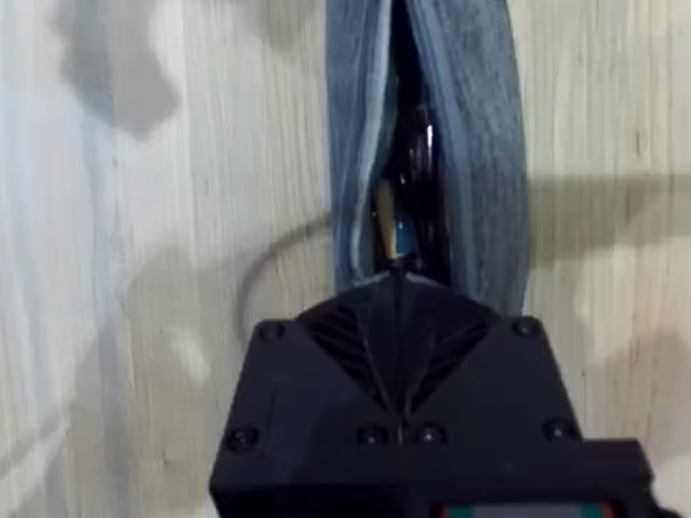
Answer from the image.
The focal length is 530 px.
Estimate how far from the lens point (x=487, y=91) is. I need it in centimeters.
19.9
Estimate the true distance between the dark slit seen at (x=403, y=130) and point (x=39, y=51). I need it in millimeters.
234
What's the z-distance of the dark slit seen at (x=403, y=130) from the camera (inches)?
8.4
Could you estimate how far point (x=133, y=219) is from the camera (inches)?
12.6
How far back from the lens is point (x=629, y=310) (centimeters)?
25.7
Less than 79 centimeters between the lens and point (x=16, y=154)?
yes
